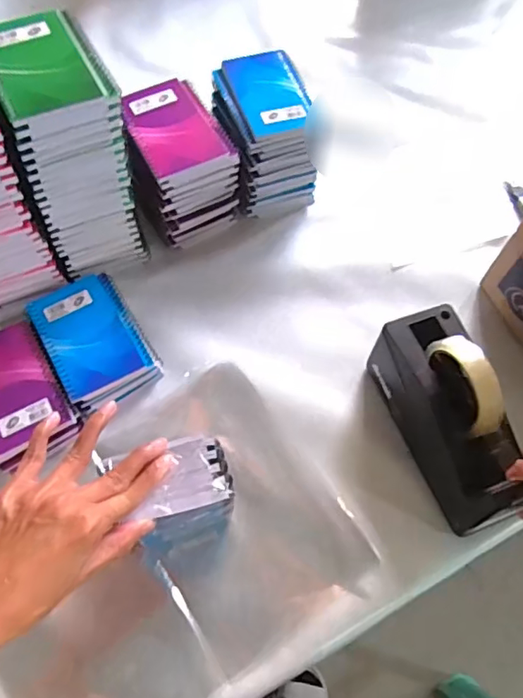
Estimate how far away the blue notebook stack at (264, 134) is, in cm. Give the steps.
Endpoints: (245, 56), (294, 210)
Physical size ~ 20.3 cm
Size in pixels = sqrt((294 - 245)**2 + (210 - 56)**2) = 162 px
Focal length ~ 550 px
Depth = focal length * physical size / size in pixels = 550 * 20.3 / 162 = 68.9 cm
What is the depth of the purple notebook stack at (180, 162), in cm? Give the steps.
Endpoints: (155, 85), (208, 233)
Physical size ~ 18.7 cm
Size in pixels = sqrt((208 - 155)**2 + (233 - 85)**2) = 157 px
Depth = focal length * physical size / size in pixels = 550 * 18.7 / 157 = 65.5 cm
